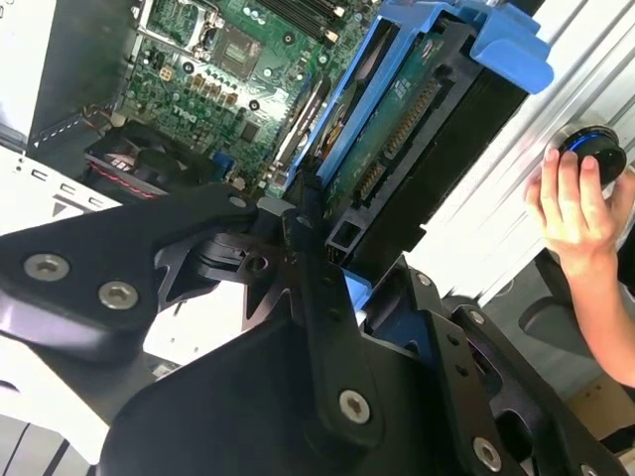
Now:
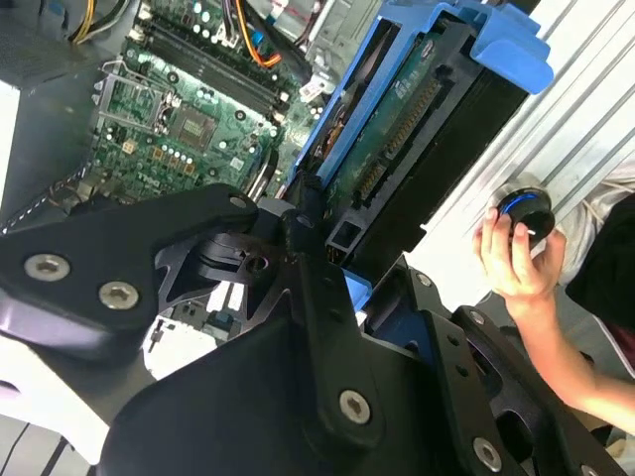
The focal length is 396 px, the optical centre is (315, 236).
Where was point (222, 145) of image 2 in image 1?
[267, 73]
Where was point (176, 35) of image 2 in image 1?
out of view
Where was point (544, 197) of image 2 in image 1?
[612, 136]
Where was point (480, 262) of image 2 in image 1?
[537, 211]
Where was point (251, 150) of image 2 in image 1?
[298, 77]
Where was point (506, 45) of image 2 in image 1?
moved
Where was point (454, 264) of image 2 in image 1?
[506, 217]
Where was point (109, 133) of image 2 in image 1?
[146, 57]
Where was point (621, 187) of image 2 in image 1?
out of view
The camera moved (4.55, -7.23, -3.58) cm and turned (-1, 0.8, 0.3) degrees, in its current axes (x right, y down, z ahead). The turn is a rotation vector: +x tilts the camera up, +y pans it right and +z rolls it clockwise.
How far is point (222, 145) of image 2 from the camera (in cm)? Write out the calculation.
Match in image 1: (267, 73)
Lens distortion: small
Corrected for the turn = (267, 73) rotated by (1, -0.8, -0.3) degrees = (260, 65)
Disparity in y = 65 - 145 = -80 px
Pixels from centre = 65 - 236 = -171 px
Depth = (focal length * move down - pixels from centre * move ahead) / disparity = (396 * (-7.23) - (-171) * (-3.58)) / (-80) = (-2863.08 - 612.18) / (-80) = -3475.26 / (-80) = 43.4 cm
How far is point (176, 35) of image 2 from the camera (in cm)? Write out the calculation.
Match in image 1: out of view, so can't triangulate
Estimated depth ~ 36.6 cm
